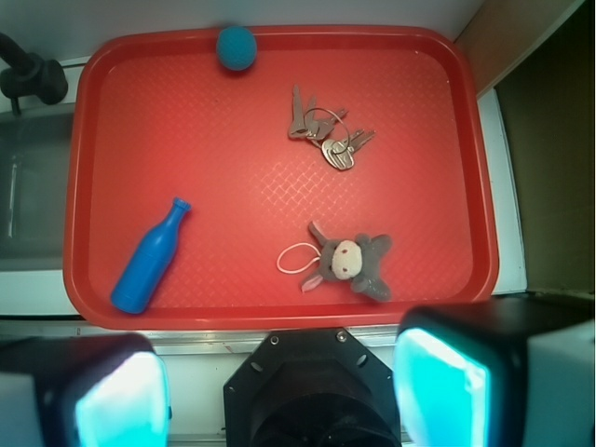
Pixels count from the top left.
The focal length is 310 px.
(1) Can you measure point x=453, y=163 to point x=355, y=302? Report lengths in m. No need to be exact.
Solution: 0.19 m
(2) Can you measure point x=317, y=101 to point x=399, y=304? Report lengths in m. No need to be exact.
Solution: 0.24 m
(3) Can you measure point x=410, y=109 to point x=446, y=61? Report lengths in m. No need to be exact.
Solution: 0.08 m
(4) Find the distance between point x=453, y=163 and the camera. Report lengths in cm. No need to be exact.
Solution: 34 cm
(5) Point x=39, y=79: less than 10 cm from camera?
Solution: no
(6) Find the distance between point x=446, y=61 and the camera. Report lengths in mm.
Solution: 351 mm
